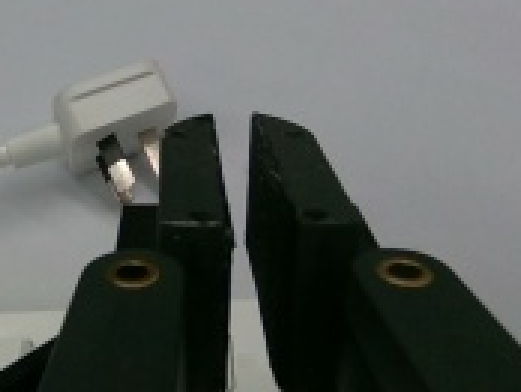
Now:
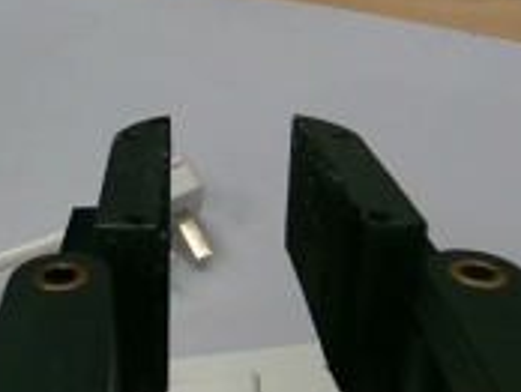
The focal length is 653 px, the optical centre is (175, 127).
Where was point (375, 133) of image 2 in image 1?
[380, 54]
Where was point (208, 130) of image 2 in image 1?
[187, 41]
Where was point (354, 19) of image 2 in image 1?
out of view
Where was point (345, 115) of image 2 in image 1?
[346, 33]
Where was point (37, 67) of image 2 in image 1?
out of view
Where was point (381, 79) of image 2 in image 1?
out of view
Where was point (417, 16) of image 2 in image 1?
out of view
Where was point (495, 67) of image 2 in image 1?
out of view
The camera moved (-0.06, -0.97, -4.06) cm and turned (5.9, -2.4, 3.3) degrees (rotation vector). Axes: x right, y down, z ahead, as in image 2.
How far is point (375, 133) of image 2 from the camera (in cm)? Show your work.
Same point in image 1: (380, 54)
Lens distortion: small
Corrected for the turn = (380, 54) rotated by (-5.9, 2.4, -3.3) degrees = (406, 108)
Shift in x = 406 - 375 = 31 px
Pixels from centre = 406 - 175 = 231 px
Depth = (focal length * move right - pixels from centre * move ahead) / shift = (653 * (-0.06) - 231 * (-4.06)) / 31 = (-39.18 - (-937.86)) / 31 = 898.68 / 31 = 29.0 cm
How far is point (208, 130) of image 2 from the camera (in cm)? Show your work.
Same point in image 1: (187, 41)
Lens distortion: small
Corrected for the turn = (187, 41) rotated by (-5.9, 2.4, -3.3) degrees = (211, 107)
Shift in y = 107 - 130 = -23 px
Pixels from centre = 107 - 127 = -20 px
Depth = (focal length * move down - pixels from centre * move ahead) / shift = (653 * (-0.97) - (-20) * (-4.06)) / (-23) = (-633.41 - 81.2) / (-23) = -714.61 / (-23) = 31.1 cm
